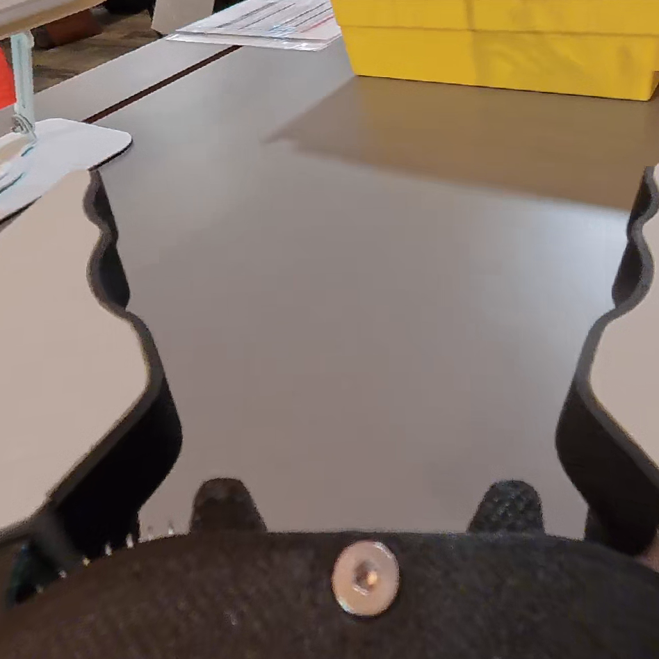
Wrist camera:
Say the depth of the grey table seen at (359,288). 0.293 meters or so.
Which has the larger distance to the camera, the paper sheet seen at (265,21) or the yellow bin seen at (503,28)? the paper sheet
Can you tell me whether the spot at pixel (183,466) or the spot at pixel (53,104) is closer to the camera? Pretty sure it's the spot at pixel (183,466).
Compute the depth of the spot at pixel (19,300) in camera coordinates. 0.091 meters or so.
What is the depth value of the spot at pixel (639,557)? Its depth is about 0.071 meters.
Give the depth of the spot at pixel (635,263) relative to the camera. About 0.091 meters from the camera.
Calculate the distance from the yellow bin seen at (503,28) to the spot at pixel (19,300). That's roughly 0.397 meters.
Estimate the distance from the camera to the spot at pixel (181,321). 0.307 meters or so.
